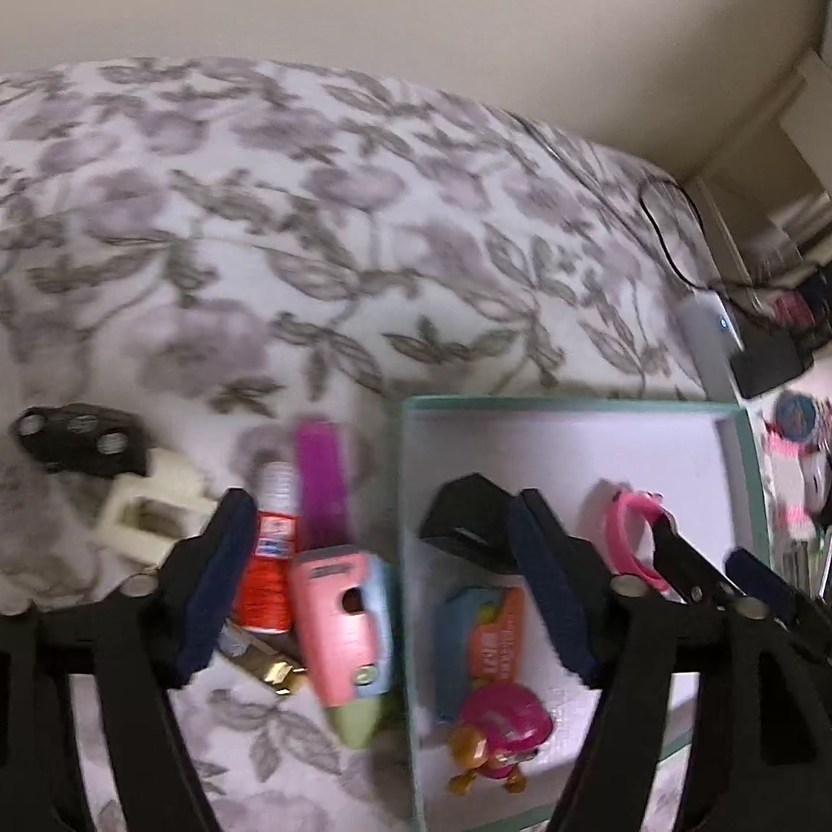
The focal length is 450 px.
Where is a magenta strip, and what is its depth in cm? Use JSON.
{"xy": [320, 471], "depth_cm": 20.5}
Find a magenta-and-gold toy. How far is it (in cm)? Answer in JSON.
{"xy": [497, 737], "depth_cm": 12.9}
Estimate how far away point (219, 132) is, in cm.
27.8
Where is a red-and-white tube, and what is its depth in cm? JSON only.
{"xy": [268, 563], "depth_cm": 17.4}
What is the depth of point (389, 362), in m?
0.243
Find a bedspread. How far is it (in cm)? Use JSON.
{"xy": [161, 241], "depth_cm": 23.0}
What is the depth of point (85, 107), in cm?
26.2
